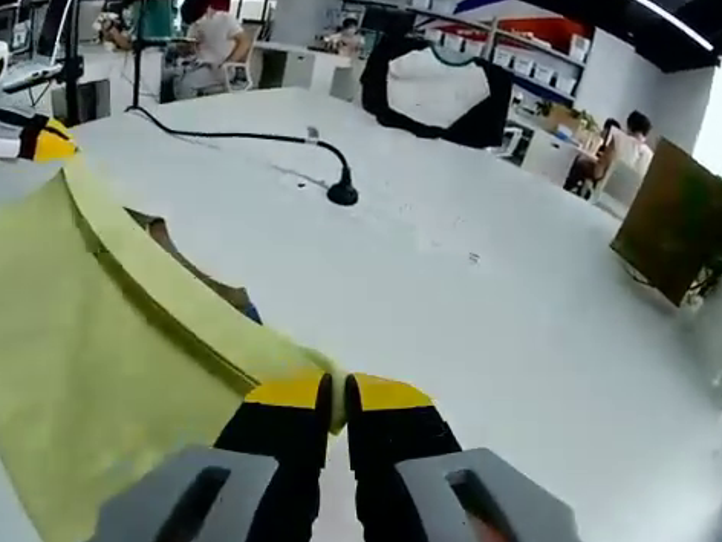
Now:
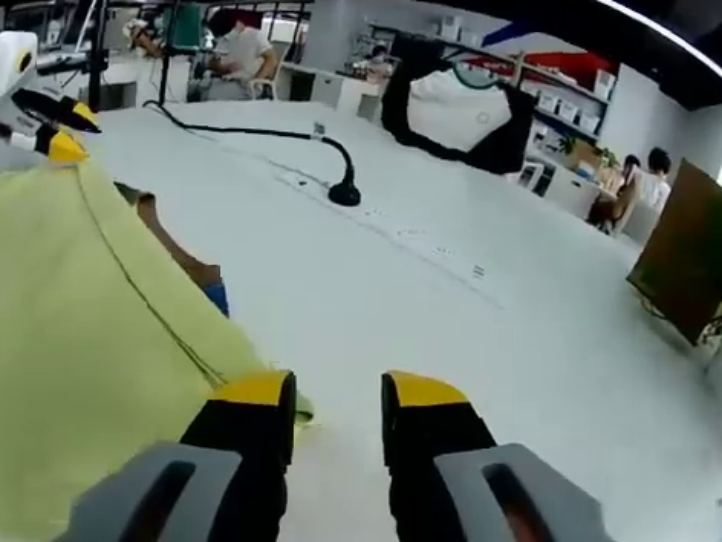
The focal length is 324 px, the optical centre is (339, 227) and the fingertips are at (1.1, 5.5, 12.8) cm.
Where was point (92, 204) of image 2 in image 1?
[107, 238]
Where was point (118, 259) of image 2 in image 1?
[144, 288]
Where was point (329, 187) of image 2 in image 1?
[327, 187]
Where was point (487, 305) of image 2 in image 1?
[483, 284]
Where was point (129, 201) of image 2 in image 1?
[142, 227]
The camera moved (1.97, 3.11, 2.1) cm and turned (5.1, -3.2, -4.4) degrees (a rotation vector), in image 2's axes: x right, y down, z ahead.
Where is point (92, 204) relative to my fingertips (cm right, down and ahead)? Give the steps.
Same point in image 1: (107, 238)
Lens distortion: too large to triangulate
Depth: about 22.3 cm
Right of the camera: about -21.7 cm
Down from the camera: about -2.0 cm
From the fingertips = (right, down, depth) - fingertips = (-21.7, -2.0, 22.3) - (1.1, 5.5, 12.8) = (-22.8, -7.5, 9.5) cm
Between the fingers? no
